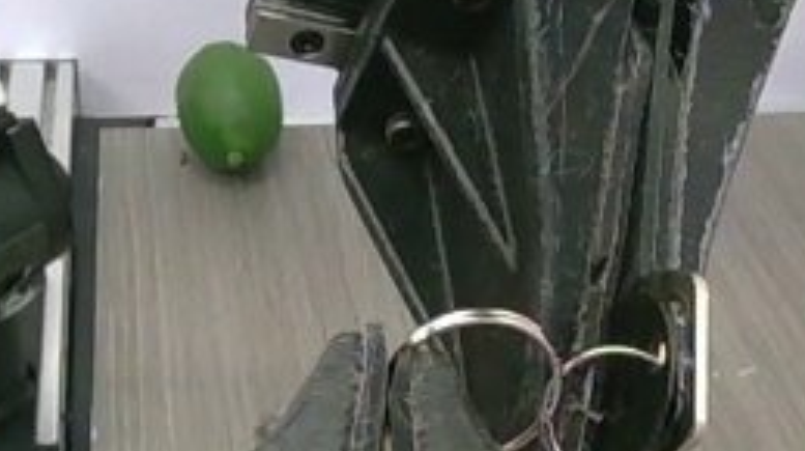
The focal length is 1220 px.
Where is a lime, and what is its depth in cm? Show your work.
Position in the image: (228, 88)
Edge pixels: (228, 41), (228, 172)
Span in pixels = 172 - 41 = 131 px
True span ≈ 7.9 cm
Distance from the camera = focal length · true span / span in pixels = 1220 · 7.9 / 131 = 73.6 cm
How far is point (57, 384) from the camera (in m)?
0.57
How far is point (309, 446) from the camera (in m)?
0.10
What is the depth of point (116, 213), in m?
0.69
